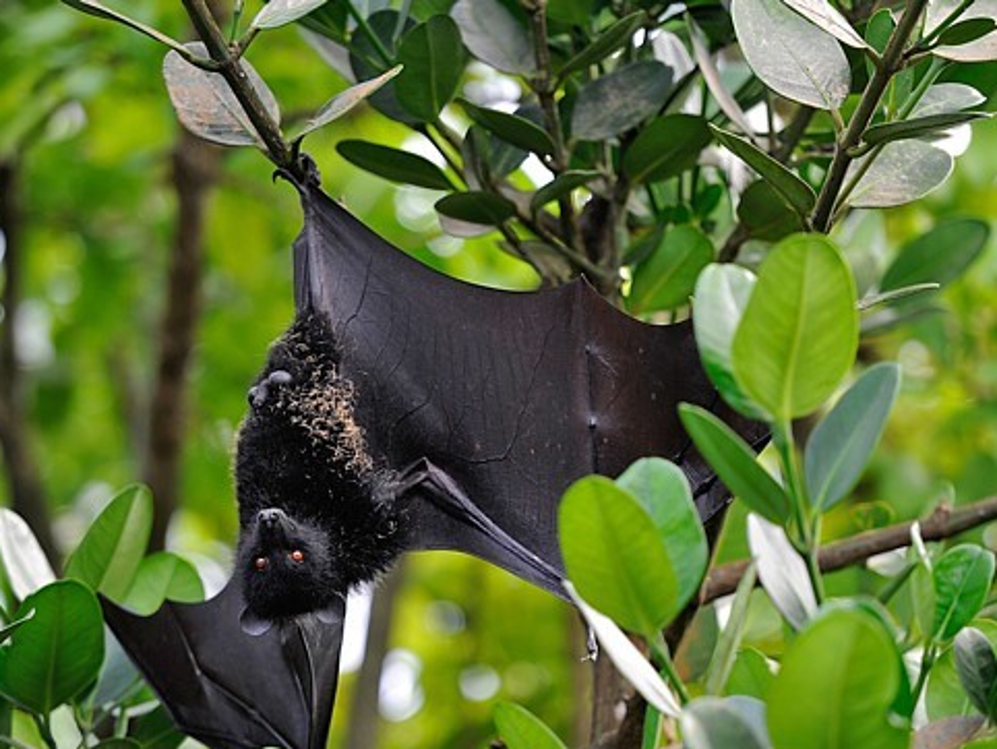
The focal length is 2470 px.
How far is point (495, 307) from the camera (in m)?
1.697
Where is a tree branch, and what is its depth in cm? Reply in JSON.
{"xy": [971, 510], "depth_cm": 164.3}
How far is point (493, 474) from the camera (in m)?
1.655
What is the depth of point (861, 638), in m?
1.039
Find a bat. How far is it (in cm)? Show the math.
Position in the image: (404, 464)
Opposite edges: (149, 681), (609, 303)
Size in the image = sqrt((609 - 149)^2 + (681 - 303)^2) = 595 px
True size ≈ 40.5 cm
Distance from the camera = focal length * true size / size in the image = 2470 * 40.5 / 595 = 168.1 cm
